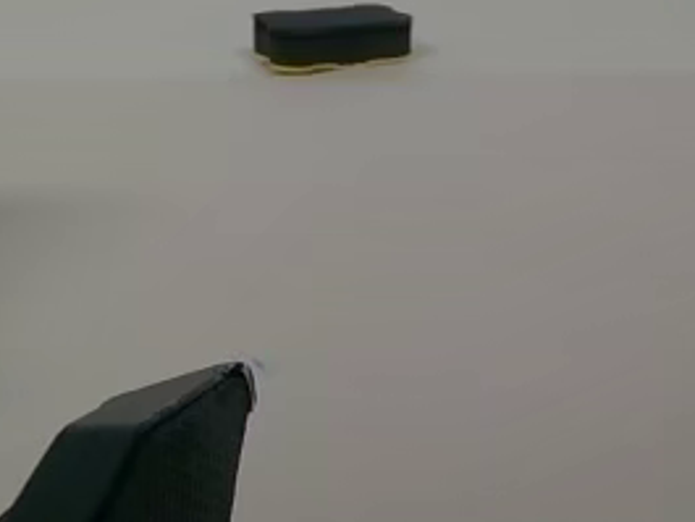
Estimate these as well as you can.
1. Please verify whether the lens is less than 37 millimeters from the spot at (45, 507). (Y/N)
N.
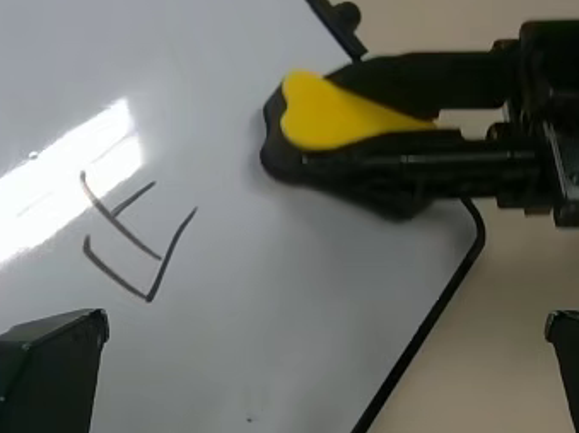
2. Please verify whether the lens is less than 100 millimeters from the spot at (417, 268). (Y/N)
N.
